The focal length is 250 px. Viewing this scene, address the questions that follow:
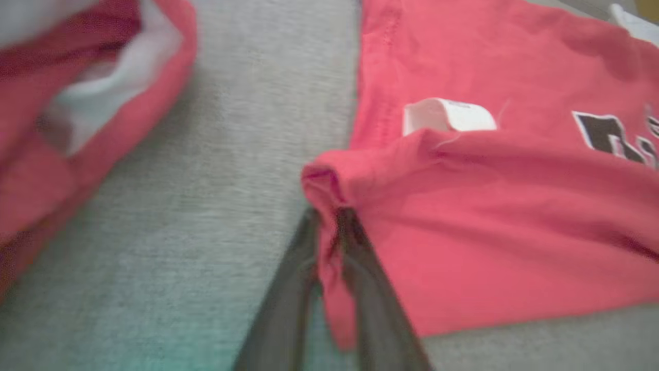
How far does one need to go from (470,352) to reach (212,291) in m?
0.106

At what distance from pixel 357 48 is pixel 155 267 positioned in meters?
0.132

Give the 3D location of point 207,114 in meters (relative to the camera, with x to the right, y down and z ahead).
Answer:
(-0.048, -0.032, 0.097)

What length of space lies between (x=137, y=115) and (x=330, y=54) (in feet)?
0.292

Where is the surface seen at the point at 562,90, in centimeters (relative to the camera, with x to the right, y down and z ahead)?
(15.4, -7.0, 15.9)

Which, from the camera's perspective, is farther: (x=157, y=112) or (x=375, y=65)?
(x=375, y=65)

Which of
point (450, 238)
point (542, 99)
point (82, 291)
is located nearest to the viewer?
point (82, 291)

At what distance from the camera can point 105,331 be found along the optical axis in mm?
71

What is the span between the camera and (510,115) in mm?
138

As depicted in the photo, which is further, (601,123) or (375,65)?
(601,123)

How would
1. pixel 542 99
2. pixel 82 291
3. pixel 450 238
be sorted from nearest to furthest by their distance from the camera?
pixel 82 291
pixel 450 238
pixel 542 99

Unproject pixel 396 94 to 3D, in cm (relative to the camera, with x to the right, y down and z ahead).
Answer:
(3.2, -4.9, 11.9)

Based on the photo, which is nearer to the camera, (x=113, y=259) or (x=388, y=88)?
(x=113, y=259)

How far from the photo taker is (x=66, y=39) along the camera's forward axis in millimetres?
57

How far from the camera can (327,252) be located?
3.51 inches

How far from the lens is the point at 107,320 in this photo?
0.236ft

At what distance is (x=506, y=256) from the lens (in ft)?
0.373

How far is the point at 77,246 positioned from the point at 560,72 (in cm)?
27.4

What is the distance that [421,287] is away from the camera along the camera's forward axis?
0.331ft

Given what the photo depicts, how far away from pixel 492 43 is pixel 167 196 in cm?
19.9

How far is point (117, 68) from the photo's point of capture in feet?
0.210

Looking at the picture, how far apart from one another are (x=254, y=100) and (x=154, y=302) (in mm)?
81

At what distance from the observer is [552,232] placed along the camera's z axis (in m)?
0.122
